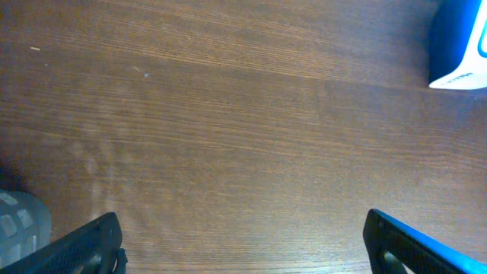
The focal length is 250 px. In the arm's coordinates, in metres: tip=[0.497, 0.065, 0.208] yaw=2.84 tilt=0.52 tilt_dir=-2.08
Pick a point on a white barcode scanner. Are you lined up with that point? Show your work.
White barcode scanner: pixel (459, 29)
Where the gripper would land: (223, 173)
Gap right in the picture ≈ 0.284 m
Gap up in the picture ≈ 0.178 m
Picture right, in the arm's axes = (cos(yaw), sin(yaw)) = (cos(2.84), sin(2.84)) = (-0.955, 0.297)
Picture up, in the arm's axes = (-sin(yaw), cos(yaw)) = (-0.297, -0.955)
Move = gap right * picture right + gap up * picture up = 0.284 * (-0.955, 0.297) + 0.178 * (-0.297, -0.955) = (-0.324, -0.086) m
Target = tip + move = (0.497, 0.065) + (-0.324, -0.086) = (0.173, -0.021) m
Length of the move = sqrt((-0.324)^2 + (-0.086)^2) = 0.335 m
Lined up (within 0.02 m)? 0.335 >= 0.02, so no
